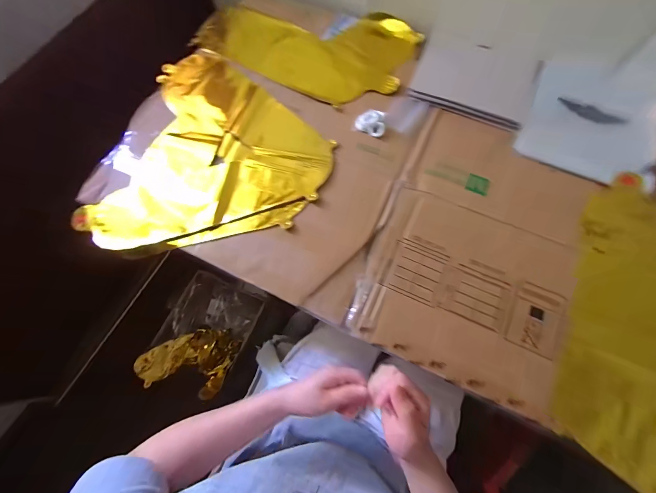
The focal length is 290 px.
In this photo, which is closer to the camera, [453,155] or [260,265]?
[260,265]

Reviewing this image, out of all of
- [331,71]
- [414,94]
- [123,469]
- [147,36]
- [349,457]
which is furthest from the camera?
[147,36]

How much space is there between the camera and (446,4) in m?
0.562

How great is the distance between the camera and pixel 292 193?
1.533 feet

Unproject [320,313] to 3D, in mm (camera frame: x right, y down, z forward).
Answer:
(-11, 95, 415)

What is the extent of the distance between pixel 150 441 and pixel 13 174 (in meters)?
0.786

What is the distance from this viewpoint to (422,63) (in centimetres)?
60.4

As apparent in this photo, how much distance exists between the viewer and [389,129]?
1.645 feet

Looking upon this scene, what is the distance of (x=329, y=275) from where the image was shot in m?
0.431

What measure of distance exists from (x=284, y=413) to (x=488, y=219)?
40.6cm

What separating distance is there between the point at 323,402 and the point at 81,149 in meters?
0.975

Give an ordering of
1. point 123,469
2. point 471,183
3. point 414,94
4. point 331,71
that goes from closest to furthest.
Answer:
point 123,469 → point 471,183 → point 414,94 → point 331,71

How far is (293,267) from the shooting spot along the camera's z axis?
0.431 metres

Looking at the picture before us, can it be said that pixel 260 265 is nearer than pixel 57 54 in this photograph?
Yes

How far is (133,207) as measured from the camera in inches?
18.54

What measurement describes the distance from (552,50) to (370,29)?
332 millimetres

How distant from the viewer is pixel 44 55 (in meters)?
0.669

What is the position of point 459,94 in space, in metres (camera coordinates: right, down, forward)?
(0.269, -0.311, 0.597)

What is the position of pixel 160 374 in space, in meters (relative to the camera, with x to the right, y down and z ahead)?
(-0.426, 0.326, 0.740)

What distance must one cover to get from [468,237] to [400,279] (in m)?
0.124

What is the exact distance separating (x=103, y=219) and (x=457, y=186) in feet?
1.861

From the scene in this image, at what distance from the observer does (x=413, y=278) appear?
42.2 centimetres

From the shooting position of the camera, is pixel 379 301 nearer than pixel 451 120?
Yes
